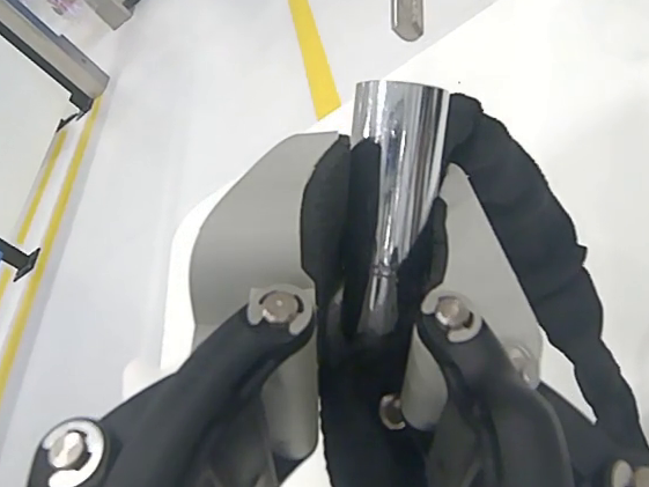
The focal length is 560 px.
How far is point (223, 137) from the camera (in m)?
2.27
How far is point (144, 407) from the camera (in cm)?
7.6
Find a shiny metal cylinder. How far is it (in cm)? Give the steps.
Pixel: (403, 119)
Endpoints: (384, 335), (402, 82)
Span in pixels = √((402 − 384)² + (335 − 82)²) = 254 px
Real span ≈ 4.8 cm
Distance from the camera = focal length × real span ÷ span in pixels = 560 × 4.8 ÷ 254 = 10.6 cm
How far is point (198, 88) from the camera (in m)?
2.76
